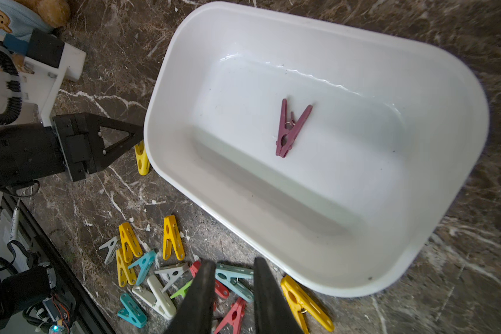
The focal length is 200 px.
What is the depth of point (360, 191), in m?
0.180
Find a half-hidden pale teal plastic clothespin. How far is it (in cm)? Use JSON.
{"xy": [228, 273], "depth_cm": 22.6}
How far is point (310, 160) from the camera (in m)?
0.198
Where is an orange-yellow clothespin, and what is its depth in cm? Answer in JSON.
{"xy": [172, 240], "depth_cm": 26.2}
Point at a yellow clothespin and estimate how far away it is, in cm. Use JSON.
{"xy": [298, 299], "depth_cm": 19.3}
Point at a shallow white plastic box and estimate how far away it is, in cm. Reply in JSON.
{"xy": [339, 209], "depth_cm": 18.6}
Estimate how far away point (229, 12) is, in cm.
17.3
